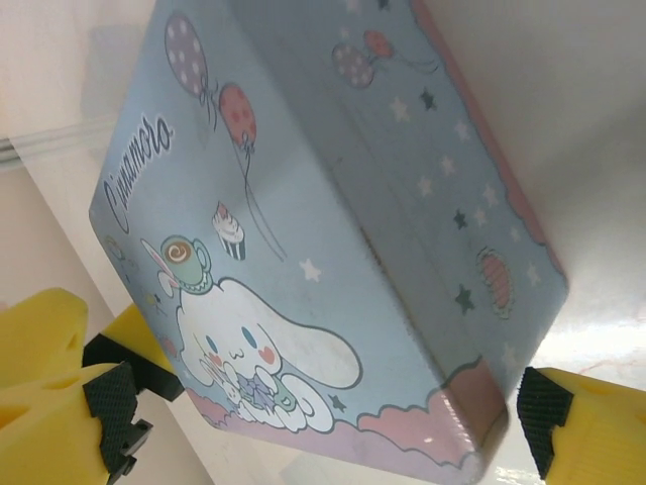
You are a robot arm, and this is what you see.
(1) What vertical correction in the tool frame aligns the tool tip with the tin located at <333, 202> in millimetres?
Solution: 44 up
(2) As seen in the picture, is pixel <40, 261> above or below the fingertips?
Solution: above
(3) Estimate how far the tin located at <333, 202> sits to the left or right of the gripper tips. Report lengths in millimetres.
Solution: 1 right
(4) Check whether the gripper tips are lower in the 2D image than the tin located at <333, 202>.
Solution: yes
